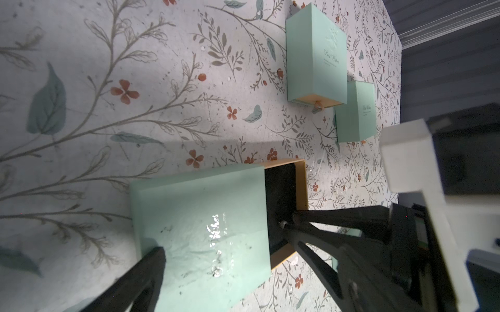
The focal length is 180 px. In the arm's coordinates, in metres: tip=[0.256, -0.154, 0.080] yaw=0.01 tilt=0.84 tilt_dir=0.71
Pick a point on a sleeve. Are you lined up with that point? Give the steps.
Sleeve: at (200, 226)
Where the gripper would land, going straight down: (224, 239)
Gap right in the image ≈ -0.017 m
Gap up in the image ≈ 0.011 m
Image right, in the arm's axes = (cos(yaw), sin(yaw)) = (cos(0.01), sin(0.01)) = (1.000, 0.010)
Image up, in the arm's axes = (-sin(yaw), cos(yaw)) = (-0.010, 1.000)
Move = gap right × image right + gap up × image up = -0.017 × (1.000, 0.010) + 0.011 × (-0.010, 1.000) = (-0.017, 0.011) m
Goal = tip + move = (0.256, -0.154) + (-0.017, 0.011) = (0.239, -0.143) m
Length of the move = √((-0.017)² + 0.011²) = 0.02025 m
Lined up (within 0.02 m)? 0.02025 ≥ 0.02, so no
